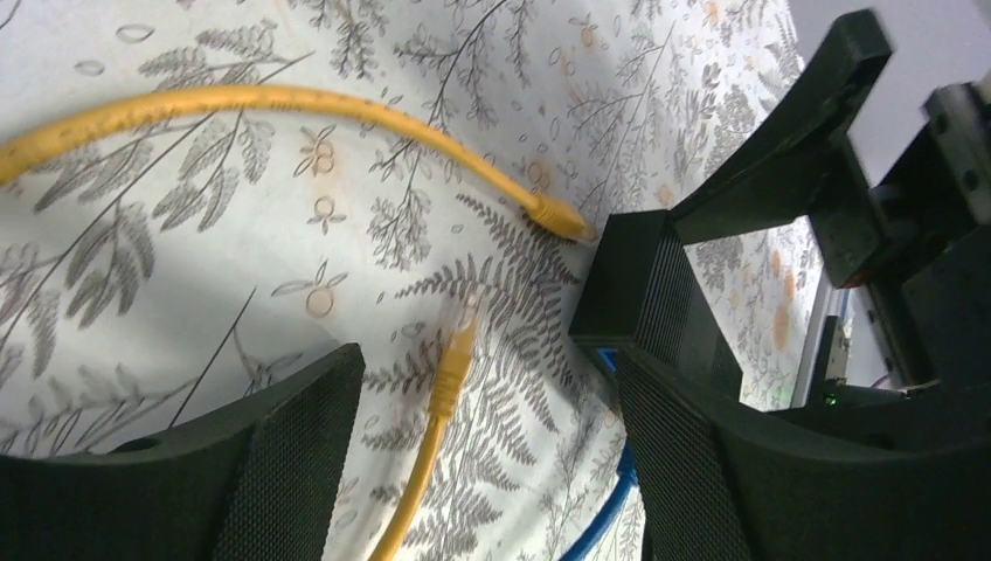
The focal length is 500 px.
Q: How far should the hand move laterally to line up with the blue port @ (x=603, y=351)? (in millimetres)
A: 45 mm to the right.
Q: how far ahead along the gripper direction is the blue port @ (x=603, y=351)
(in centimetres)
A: 2.9 cm from the fingertips.
